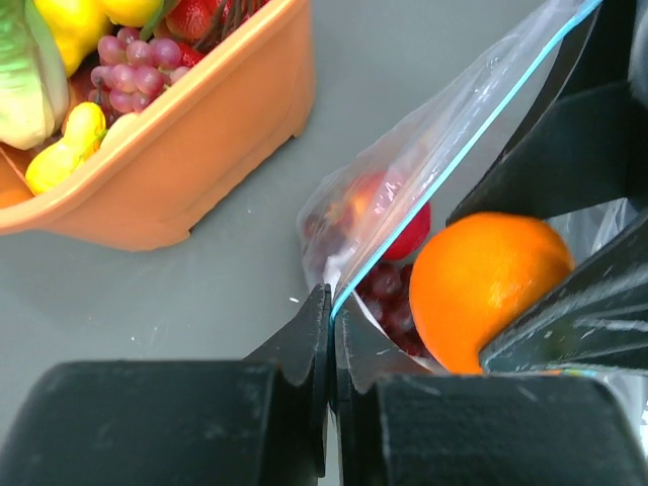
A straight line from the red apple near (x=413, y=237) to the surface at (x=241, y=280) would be 0.151 metres long.
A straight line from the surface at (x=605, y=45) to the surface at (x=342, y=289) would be 0.131 metres long.
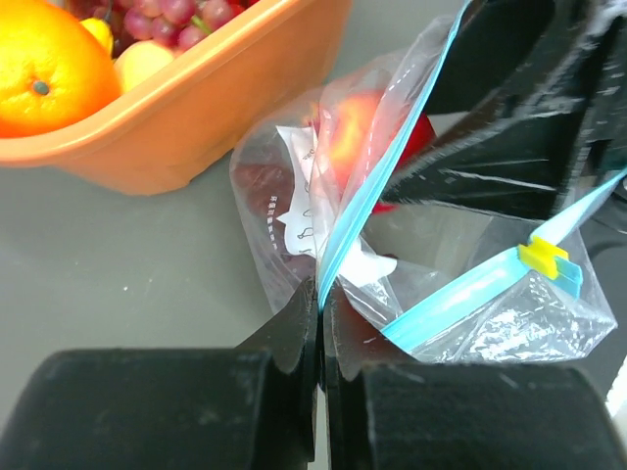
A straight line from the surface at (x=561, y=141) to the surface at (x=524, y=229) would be 0.213 metres long.
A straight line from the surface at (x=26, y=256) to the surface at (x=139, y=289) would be 0.095 metres long.
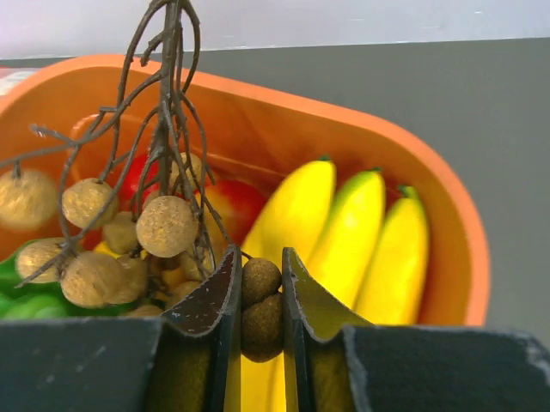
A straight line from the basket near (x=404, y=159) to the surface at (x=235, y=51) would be 0.276 metres long.
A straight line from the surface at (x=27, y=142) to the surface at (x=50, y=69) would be 0.046 metres long.
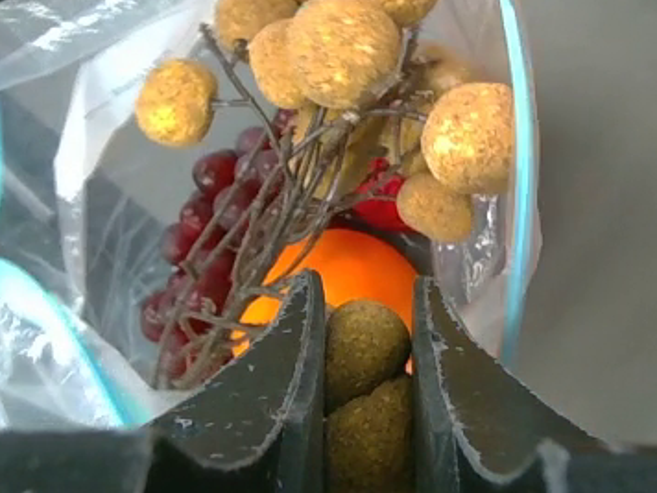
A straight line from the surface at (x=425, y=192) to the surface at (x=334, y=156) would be 0.026 metres long.
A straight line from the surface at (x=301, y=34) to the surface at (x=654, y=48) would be 0.196 metres long.
